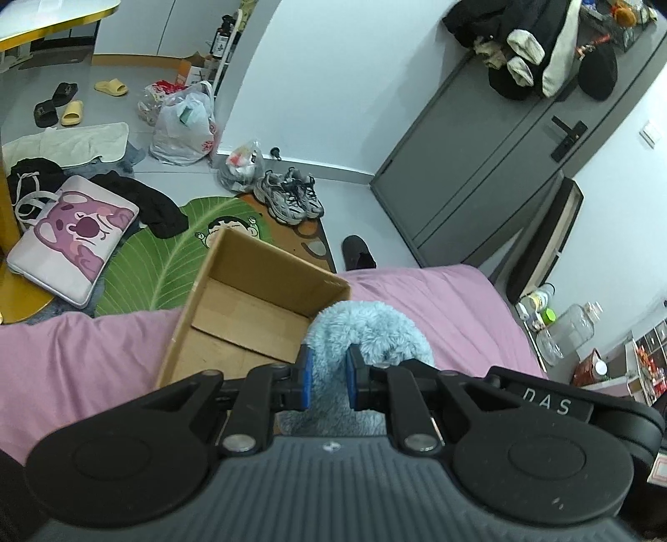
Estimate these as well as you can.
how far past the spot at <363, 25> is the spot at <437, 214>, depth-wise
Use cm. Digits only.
52.2
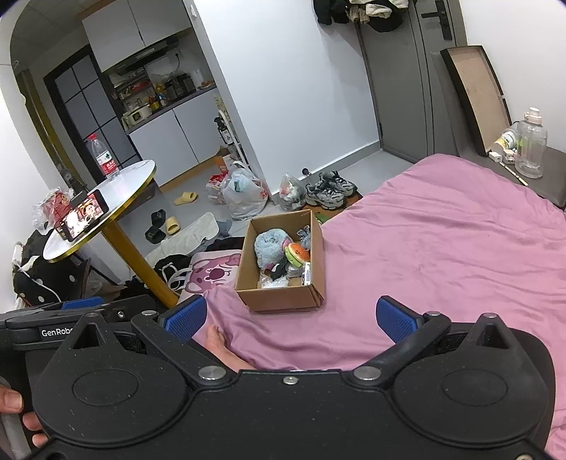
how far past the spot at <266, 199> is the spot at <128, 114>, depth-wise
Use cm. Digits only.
35.8
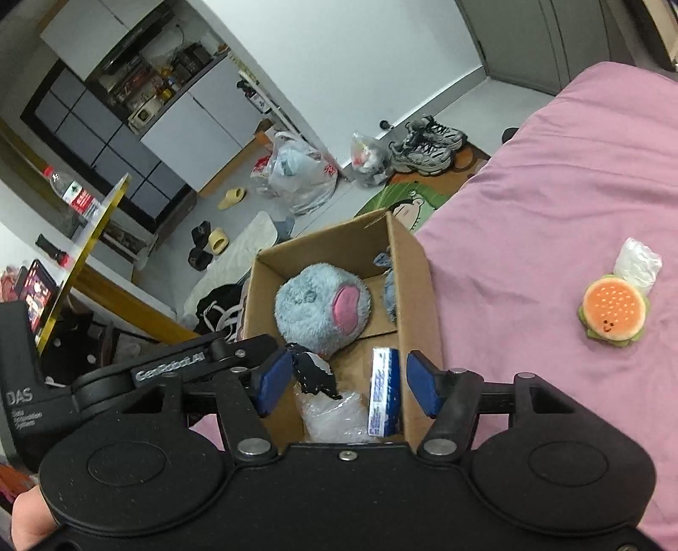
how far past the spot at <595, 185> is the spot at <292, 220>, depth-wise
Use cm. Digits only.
109.7
